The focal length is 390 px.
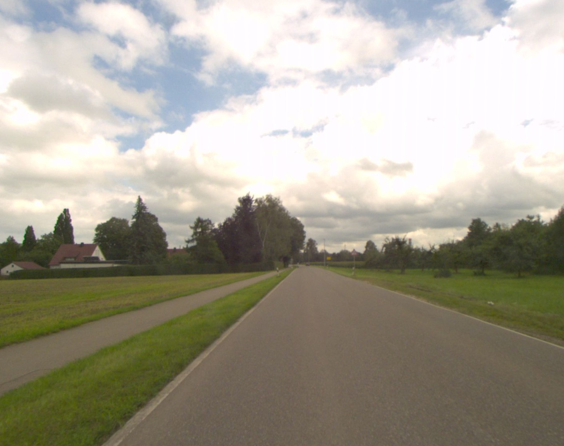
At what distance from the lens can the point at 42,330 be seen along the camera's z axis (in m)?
12.9

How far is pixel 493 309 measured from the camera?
43.4 feet

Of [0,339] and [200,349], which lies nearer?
[200,349]

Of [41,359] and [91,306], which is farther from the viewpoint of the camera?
[91,306]

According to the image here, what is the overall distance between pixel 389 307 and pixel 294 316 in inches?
167

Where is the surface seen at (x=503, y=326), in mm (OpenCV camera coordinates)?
(5926, 2749, 9884)

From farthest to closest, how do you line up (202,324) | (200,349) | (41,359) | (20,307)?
(20,307) > (202,324) > (41,359) > (200,349)

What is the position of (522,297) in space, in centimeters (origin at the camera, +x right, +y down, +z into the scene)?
(940, 290, 1451)

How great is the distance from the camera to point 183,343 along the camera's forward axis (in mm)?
7885

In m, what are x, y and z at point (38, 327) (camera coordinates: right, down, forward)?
(-8.51, 3.73, 14.03)

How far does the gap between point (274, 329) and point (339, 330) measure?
1594mm

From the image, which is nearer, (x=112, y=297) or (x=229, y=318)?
(x=229, y=318)

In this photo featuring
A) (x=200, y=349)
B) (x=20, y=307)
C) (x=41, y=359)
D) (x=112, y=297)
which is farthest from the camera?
(x=112, y=297)

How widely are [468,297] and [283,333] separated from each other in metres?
11.1

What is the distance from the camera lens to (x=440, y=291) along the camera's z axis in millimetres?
20462

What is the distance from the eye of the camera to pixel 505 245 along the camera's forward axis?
45406 millimetres

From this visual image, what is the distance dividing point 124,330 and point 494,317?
11.3m

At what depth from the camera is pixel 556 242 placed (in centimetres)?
6077

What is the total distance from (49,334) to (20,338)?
686mm

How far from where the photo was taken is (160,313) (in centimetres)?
1614

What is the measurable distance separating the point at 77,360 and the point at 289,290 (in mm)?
13758

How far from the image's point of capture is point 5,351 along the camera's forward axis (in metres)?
9.87

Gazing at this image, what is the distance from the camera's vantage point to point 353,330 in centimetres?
901
